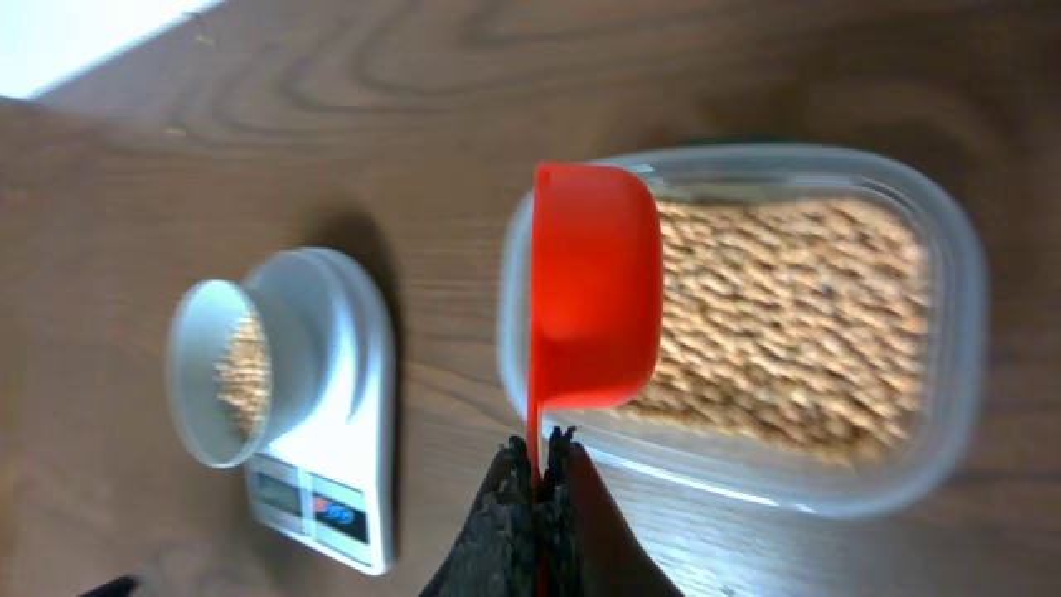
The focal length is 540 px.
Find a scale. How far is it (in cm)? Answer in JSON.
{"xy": [322, 470], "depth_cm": 38.1}
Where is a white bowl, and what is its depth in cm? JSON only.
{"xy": [219, 300], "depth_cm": 36.6}
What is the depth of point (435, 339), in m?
0.351
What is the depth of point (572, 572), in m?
0.060
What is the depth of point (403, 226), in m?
0.369
